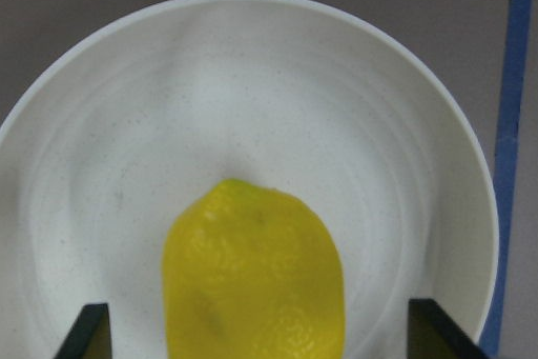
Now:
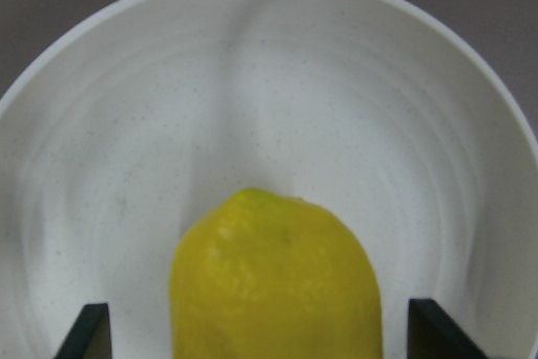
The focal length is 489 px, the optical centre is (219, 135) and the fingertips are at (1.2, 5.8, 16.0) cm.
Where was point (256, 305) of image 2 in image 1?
[235, 273]
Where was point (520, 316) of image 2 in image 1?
[470, 293]
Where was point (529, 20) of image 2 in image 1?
[473, 36]
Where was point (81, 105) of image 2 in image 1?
[84, 110]
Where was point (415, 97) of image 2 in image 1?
[375, 102]
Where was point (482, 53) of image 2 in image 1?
[433, 64]
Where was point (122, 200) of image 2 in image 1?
[119, 194]
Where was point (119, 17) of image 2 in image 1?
[118, 34]
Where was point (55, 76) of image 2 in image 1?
[62, 85]
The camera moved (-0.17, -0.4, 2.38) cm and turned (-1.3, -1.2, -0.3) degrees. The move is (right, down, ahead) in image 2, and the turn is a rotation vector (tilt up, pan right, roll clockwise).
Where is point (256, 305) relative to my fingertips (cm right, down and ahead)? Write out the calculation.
Match in image 1: (235, 273)
Lens distortion: small
With the camera's turn undone = (235, 273) rotated by (1.3, 1.2, 0.3) degrees = (244, 261)
Parallax in y = 261 - 305 = -44 px
Pixels from centre = 261 - 135 = 126 px
Depth = (focal length × move down - pixels from centre × move ahead) / parallax = (489 × (-0.4) - 126 × 2.38) / (-44) = (-195.6 - 299.88) / (-44) = -495.48 / (-44) = 11.3 cm
Right of the camera = (x - centre x) × depth / focal length = (256 - 219) × 11.3 / 489 = 0.9 cm
Down from the camera = (y - centre y) × depth / focal length = (305 - 135) × 11.3 / 489 = 3.9 cm
Offset = (right, down, depth) - fingertips = (0.9, 3.9, 11.3) - (1.2, 5.8, 16.0) = (-0.3, -1.9, -4.7) cm
Between the fingers? no
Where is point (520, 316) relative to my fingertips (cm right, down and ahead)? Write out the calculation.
Match in image 1: (470, 293)
Lens distortion: small
With the camera's turn undone = (470, 293) rotated by (1.3, 1.2, 0.3) degrees = (480, 284)
Parallax in x = 480 - 520 = -40 px
Pixels from centre = 480 - 219 = 261 px
Depth = (focal length × move right - pixels from centre × move ahead) / parallax = (489 × (-0.17) - 261 × 2.38) / (-40) = (-83.13 - 621.18) / (-40) = -704.31 / (-40) = 17.6 cm
Right of the camera = (x - centre x) × depth / focal length = (520 - 219) × 17.6 / 489 = 10.8 cm
Down from the camera = (y - centre y) × depth / focal length = (316 - 135) × 17.6 / 489 = 6.5 cm
Offset = (right, down, depth) - fingertips = (10.8, 6.5, 17.6) - (1.2, 5.8, 16.0) = (9.6, 0.7, 1.6) cm
Between the fingers? no
